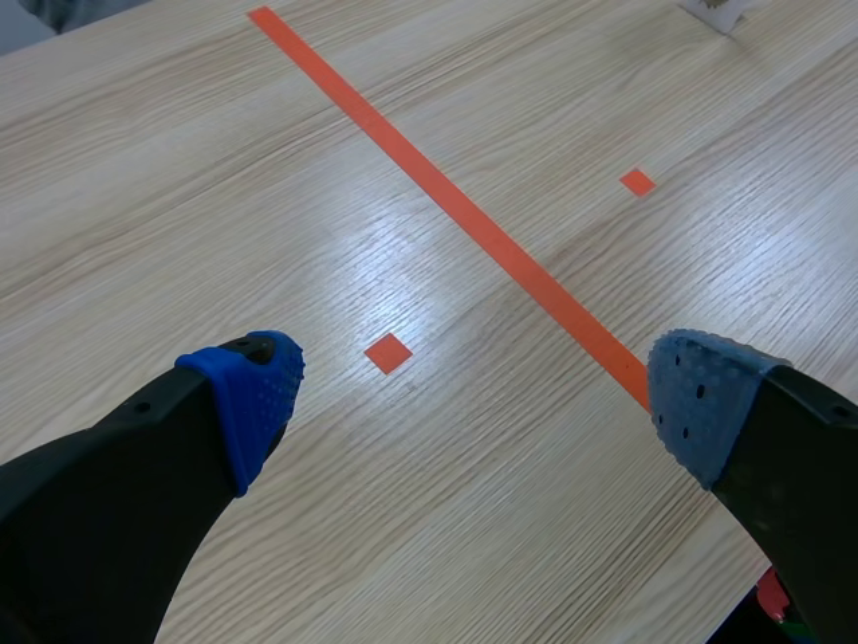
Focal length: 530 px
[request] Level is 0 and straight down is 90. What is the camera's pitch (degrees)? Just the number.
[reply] 63
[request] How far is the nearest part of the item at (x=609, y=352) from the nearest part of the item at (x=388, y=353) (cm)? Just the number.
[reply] 8.1
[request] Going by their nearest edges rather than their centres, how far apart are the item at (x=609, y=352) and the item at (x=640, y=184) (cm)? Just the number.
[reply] 9.3
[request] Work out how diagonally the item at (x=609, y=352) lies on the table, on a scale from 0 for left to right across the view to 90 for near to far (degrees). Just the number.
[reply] 51
